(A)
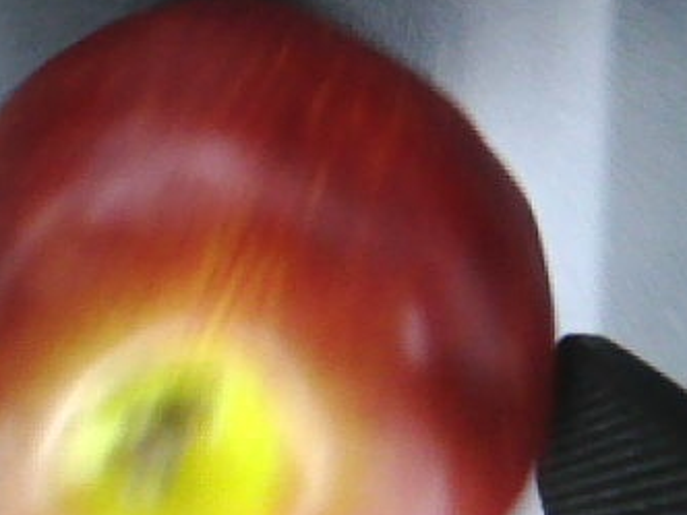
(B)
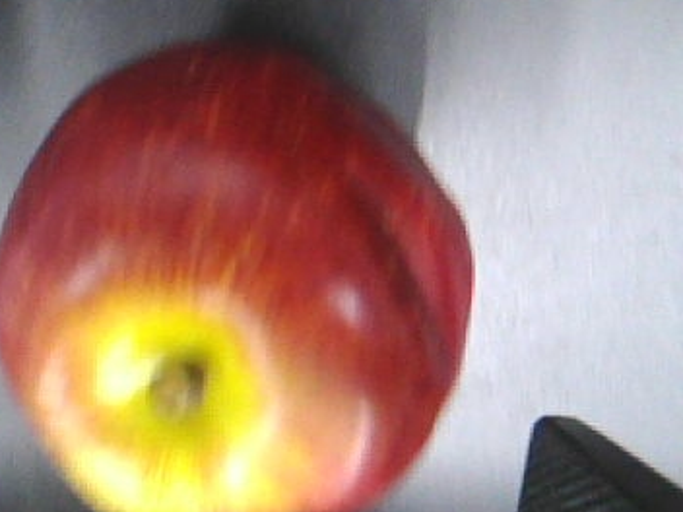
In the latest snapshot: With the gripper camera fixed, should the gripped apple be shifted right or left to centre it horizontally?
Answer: right
